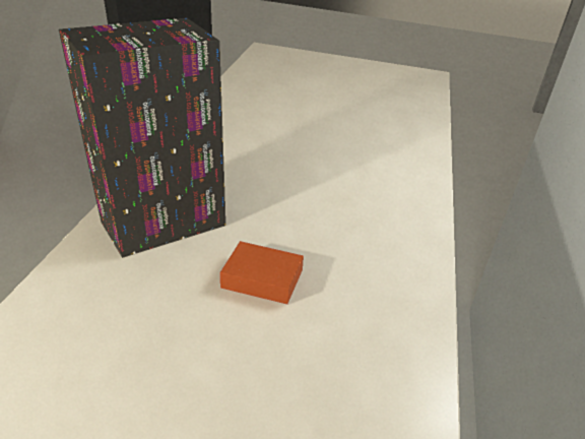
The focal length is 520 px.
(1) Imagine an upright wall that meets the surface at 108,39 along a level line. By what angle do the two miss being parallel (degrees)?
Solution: 90
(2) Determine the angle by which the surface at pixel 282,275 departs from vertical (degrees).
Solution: 90
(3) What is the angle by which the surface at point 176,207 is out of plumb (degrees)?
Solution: 0
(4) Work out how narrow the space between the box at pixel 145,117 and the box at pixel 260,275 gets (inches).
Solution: 3
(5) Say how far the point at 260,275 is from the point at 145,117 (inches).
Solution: 9
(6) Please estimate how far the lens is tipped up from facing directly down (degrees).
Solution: 54
